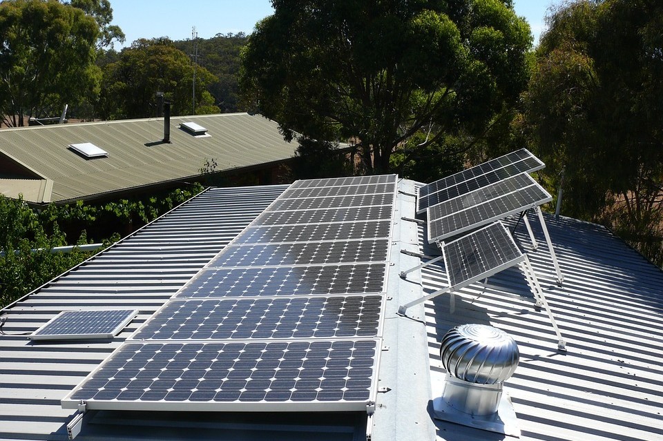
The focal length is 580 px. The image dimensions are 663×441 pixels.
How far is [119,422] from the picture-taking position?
531 centimetres

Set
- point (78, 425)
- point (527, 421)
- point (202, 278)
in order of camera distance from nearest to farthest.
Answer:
1. point (78, 425)
2. point (527, 421)
3. point (202, 278)

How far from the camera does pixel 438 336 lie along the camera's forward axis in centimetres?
769

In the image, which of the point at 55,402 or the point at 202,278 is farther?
the point at 202,278

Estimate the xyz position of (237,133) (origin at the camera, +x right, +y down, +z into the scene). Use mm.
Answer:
(-6390, -5898, 39062)

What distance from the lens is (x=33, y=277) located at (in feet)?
44.4

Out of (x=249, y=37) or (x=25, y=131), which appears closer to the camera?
(x=25, y=131)

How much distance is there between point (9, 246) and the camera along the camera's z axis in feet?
46.8

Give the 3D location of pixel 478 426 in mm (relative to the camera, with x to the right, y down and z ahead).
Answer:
(1438, 2014, 5621)

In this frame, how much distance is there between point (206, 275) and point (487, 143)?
2753cm

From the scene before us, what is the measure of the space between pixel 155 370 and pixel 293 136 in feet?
107

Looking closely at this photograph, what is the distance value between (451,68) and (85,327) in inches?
947

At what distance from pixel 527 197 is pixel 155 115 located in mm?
62280

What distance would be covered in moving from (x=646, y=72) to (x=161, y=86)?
180ft

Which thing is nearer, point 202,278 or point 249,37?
point 202,278

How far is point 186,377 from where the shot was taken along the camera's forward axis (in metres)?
5.20

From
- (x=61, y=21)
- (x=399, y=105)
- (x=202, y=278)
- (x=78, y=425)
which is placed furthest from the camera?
(x=61, y=21)

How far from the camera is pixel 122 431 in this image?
5219 mm

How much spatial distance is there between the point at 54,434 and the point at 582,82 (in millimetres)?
20841

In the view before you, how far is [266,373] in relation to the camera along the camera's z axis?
5211mm

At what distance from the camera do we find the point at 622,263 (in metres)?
14.2

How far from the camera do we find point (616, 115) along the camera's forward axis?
65.3 feet

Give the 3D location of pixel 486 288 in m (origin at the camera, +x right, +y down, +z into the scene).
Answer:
(2.48, 1.09, 9.22)
